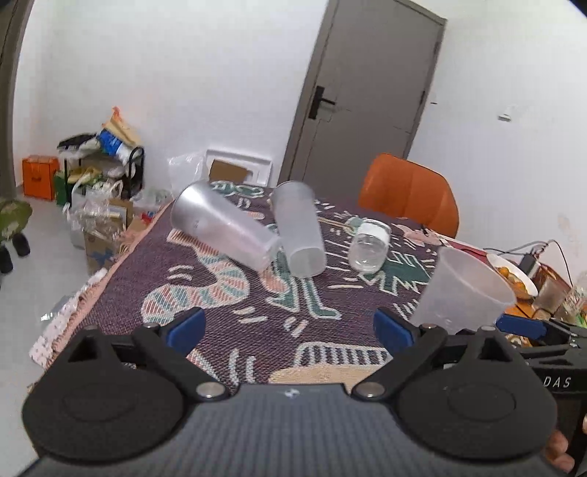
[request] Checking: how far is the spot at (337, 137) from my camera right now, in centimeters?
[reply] The spot at (337, 137) sits about 175.0 cm away.
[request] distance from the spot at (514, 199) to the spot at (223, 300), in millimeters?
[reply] Estimated: 1236 mm.
